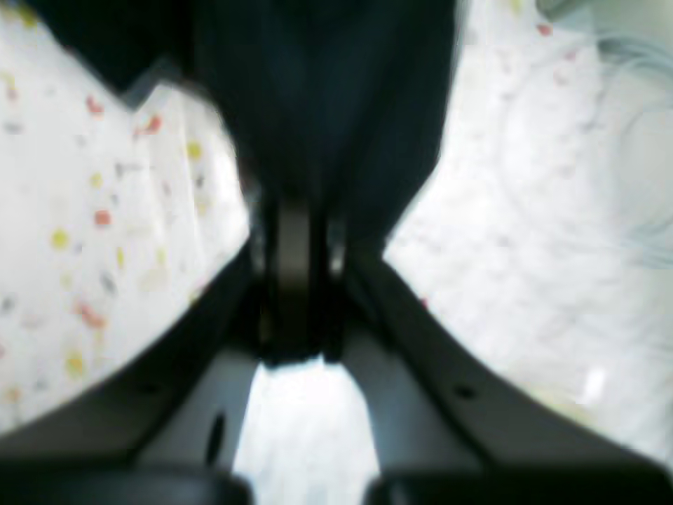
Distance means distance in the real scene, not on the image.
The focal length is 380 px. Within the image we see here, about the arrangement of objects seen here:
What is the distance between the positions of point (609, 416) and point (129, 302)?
0.325 metres

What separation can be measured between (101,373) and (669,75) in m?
0.442

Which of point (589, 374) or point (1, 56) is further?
point (589, 374)

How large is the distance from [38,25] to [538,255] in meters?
0.341

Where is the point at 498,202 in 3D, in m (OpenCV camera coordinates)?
(0.108, -0.034, 0.267)

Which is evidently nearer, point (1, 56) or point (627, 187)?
point (1, 56)

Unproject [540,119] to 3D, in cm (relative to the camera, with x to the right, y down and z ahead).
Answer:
(14.0, -9.2, 27.8)

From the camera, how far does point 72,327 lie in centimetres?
20.1

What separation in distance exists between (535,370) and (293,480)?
17.3 cm

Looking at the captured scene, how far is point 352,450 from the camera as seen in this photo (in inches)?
9.29

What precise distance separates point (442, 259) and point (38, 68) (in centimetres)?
26.6

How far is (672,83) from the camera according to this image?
305 mm

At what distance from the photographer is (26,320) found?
0.642 feet

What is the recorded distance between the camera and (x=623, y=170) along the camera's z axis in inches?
11.45

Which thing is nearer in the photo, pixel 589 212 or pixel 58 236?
pixel 58 236

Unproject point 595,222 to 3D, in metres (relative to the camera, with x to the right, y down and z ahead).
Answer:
(0.181, -0.021, 0.283)

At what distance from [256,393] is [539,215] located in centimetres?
22.1

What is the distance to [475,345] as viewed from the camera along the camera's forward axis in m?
0.258

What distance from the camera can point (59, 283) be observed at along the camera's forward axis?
0.200 metres

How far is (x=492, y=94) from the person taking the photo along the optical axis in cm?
27.0

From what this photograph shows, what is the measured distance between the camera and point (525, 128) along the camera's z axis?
0.275m
